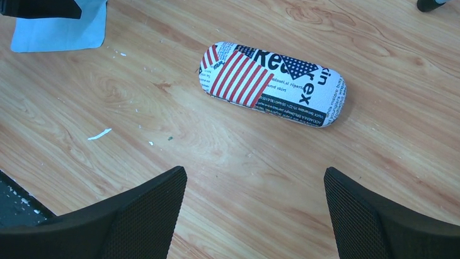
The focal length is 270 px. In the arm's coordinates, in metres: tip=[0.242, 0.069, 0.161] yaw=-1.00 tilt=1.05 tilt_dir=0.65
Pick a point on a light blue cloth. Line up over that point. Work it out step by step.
Light blue cloth: at (43, 34)
Where the gripper would land: (277, 180)
Error right in the image ≈ -0.325 m
Error up in the image ≈ 0.198 m
Image right, in the arm's axes = (cos(yaw), sin(yaw)) = (cos(-1.00), sin(-1.00)) = (0.540, -0.841)
Image up, in the arm's axes = (-sin(yaw), cos(yaw)) = (0.841, 0.540)
Move = error right * image right + error up * image up = -0.325 * (0.540, -0.841) + 0.198 * (0.841, 0.540) = (-0.009, 0.380) m
Goal = tip + move = (0.242, 0.069) + (-0.009, 0.380) = (0.233, 0.449) m
Distance to move = sqrt((-0.009)^2 + 0.380^2) = 0.380 m
Already lined up (within 0.02 m)? 0.380 >= 0.02, so no
